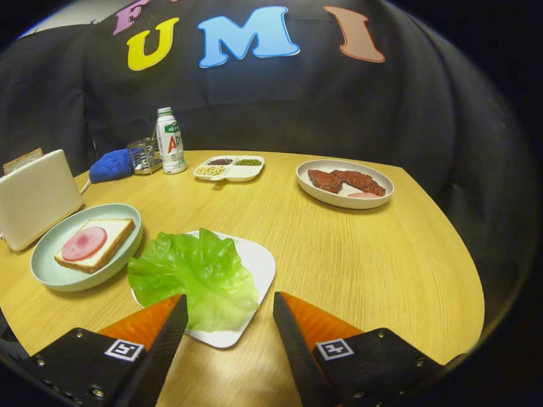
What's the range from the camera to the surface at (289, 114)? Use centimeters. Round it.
roughly 59 centimetres
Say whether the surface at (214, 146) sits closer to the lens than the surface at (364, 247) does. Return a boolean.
false
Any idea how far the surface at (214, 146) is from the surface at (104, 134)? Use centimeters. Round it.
roughly 82 centimetres
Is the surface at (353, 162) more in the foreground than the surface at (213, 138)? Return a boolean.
true
